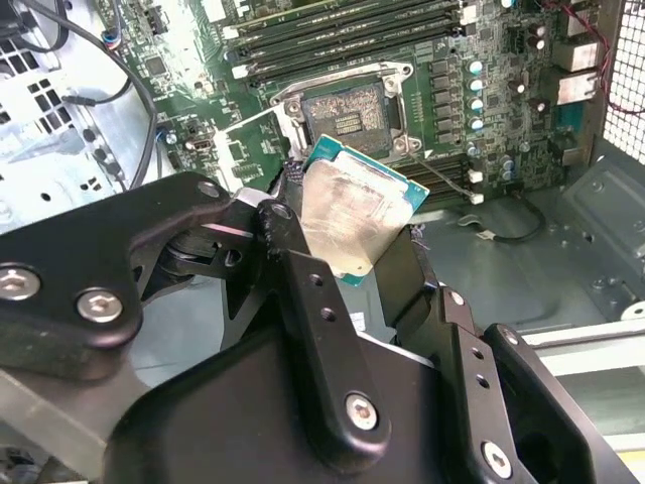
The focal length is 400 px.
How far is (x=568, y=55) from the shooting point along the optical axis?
0.246 metres

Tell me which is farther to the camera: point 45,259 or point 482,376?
point 482,376

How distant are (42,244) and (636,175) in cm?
28.9

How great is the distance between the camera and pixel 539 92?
0.916 ft

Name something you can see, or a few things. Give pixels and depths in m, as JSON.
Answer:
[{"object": "cpu", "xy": [358, 197], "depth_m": 0.143}]

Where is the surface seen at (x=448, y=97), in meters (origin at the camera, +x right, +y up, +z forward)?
(0.091, 0.101, 0.283)

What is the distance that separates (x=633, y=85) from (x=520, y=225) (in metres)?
0.112

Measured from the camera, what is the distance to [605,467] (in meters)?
0.080

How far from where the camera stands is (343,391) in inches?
2.50

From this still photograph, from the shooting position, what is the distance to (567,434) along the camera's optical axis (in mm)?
86

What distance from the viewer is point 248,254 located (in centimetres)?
11.0

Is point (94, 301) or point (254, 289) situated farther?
point (254, 289)

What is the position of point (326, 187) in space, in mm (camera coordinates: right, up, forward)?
(2, 19, 140)

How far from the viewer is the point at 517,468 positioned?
0.222ft

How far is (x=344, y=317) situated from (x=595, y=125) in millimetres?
273

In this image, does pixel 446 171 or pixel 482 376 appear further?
pixel 446 171

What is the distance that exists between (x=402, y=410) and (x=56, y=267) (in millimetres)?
65

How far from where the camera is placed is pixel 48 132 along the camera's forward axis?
0.921ft
